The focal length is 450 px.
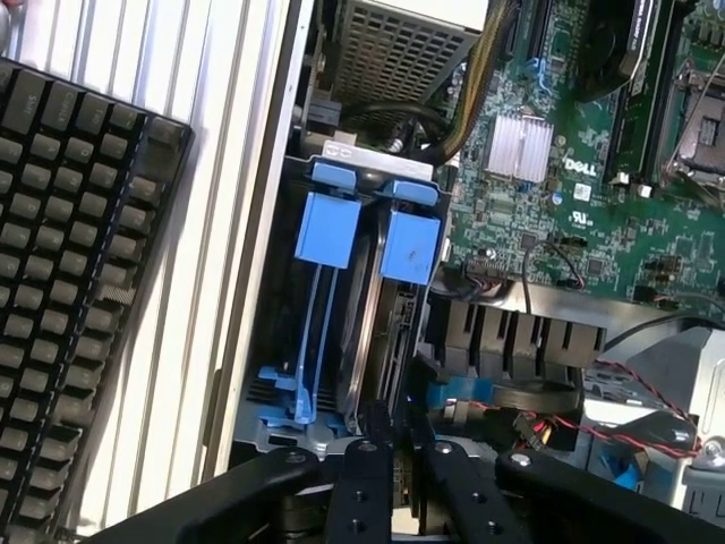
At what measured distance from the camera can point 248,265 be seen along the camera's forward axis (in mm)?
156

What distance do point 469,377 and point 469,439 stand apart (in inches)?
1.26

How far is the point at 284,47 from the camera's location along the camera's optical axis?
155 mm

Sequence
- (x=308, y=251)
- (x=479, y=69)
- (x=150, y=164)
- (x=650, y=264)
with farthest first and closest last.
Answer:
1. (x=650, y=264)
2. (x=150, y=164)
3. (x=479, y=69)
4. (x=308, y=251)

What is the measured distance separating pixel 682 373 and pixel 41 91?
1.415ft

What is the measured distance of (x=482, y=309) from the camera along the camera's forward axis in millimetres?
251

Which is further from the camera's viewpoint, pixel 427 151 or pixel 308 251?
pixel 427 151

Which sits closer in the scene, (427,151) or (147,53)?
(427,151)

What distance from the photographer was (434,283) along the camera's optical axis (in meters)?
0.327

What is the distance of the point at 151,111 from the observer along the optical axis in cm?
29.2

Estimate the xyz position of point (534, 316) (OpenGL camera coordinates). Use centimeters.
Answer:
(9.9, -2.3, -25.5)

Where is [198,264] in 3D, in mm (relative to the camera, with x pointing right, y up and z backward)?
(-116, 9, -318)

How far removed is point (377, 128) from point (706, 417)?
0.278 metres

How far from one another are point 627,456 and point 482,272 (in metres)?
0.146

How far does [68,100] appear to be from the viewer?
272 mm

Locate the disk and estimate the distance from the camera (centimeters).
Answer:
(380, 329), 18.5 centimeters

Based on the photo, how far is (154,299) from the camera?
1.031 ft

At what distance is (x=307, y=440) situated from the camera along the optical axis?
0.626 feet
